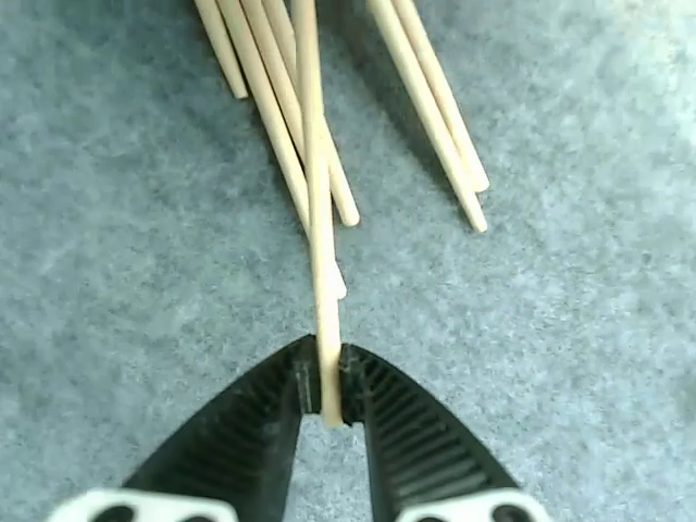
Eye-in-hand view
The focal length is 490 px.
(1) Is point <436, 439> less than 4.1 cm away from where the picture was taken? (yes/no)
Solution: No.
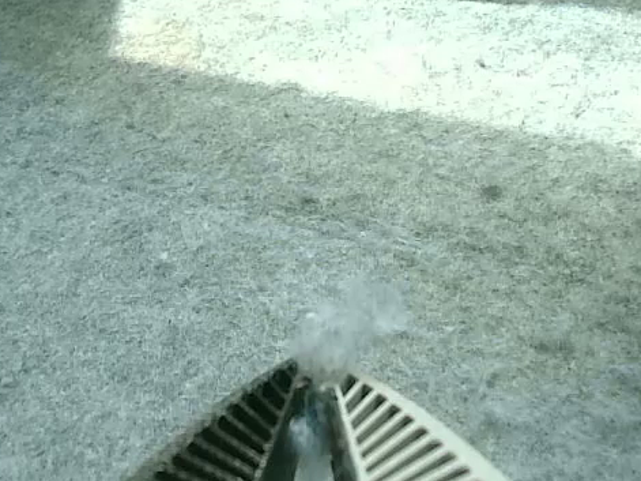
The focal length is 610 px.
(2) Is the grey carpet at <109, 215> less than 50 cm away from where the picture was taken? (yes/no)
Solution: Yes.
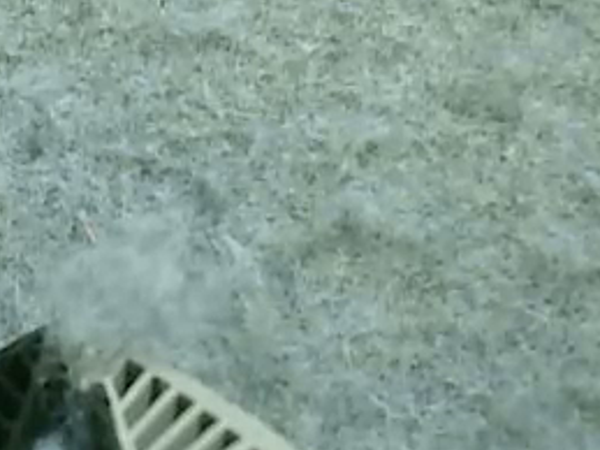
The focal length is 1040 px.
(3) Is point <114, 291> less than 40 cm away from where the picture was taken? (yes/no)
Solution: Yes.
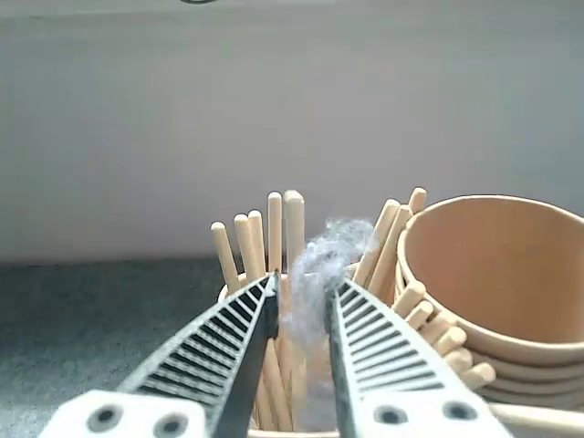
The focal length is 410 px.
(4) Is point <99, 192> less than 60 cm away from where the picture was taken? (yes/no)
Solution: Yes.
